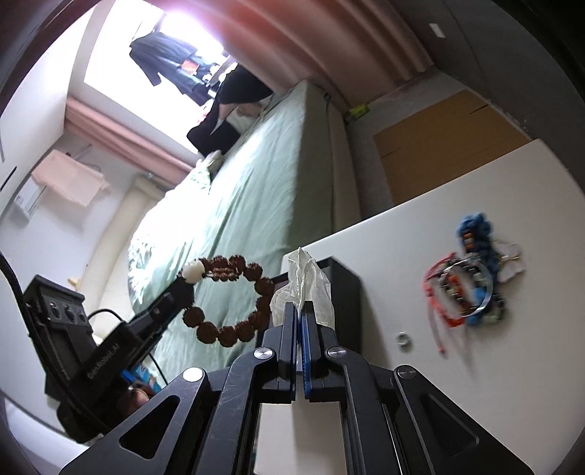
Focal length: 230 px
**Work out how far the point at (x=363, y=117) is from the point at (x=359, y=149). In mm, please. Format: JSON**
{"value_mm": 369}

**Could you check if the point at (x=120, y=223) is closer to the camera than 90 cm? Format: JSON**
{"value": false}

